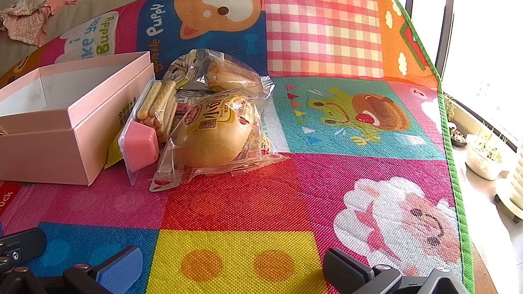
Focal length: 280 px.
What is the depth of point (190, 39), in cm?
37.1
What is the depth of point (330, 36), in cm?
36.4
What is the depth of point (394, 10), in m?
0.353
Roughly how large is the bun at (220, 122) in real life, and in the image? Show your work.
Actual size ≈ 6.7 cm
Edge pixels: (190, 166), (240, 93)
Apparent size = √((240 - 190)² + (166 - 93)²) = 88 px
